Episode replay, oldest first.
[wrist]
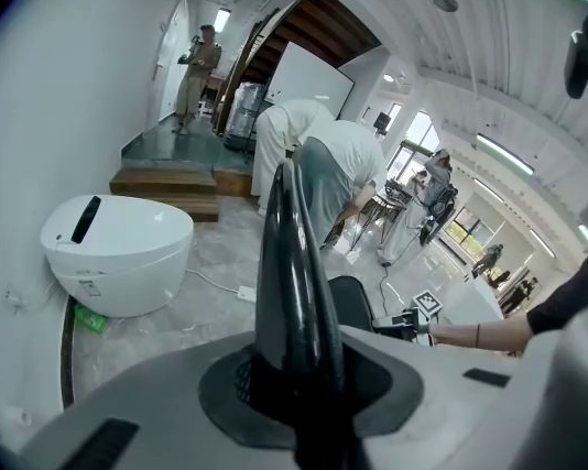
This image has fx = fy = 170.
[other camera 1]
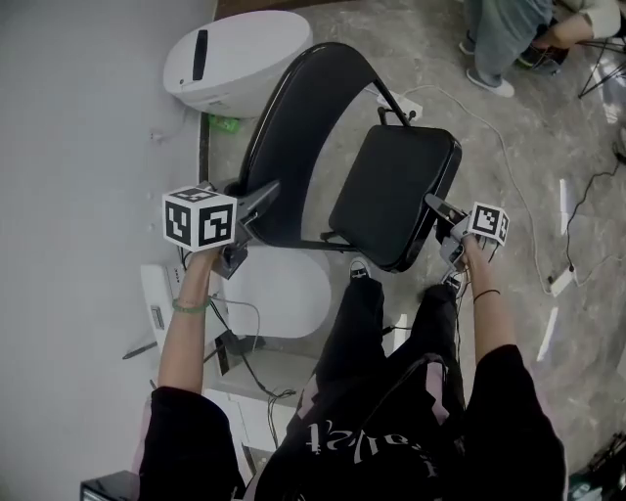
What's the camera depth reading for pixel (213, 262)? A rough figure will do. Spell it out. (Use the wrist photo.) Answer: forty-four inches
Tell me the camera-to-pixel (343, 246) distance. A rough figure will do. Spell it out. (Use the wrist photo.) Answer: seventy-seven inches
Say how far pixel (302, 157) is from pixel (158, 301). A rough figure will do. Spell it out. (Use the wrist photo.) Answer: forty-four inches
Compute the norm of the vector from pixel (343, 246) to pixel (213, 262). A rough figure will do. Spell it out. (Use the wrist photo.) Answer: fifty-seven inches
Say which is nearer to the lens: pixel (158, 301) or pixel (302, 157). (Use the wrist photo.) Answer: pixel (158, 301)
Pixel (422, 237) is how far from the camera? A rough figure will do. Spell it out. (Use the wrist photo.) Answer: seventy-seven inches
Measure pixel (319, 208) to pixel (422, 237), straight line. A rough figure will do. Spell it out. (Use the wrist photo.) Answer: seventy-four inches
